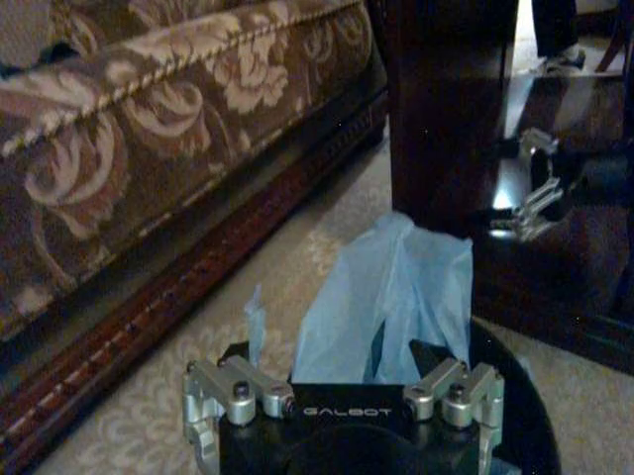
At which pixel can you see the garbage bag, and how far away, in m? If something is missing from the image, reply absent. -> column 397, row 296, 0.322m
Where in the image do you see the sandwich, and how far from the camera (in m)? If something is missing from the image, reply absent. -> absent
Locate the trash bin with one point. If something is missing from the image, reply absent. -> column 520, row 396
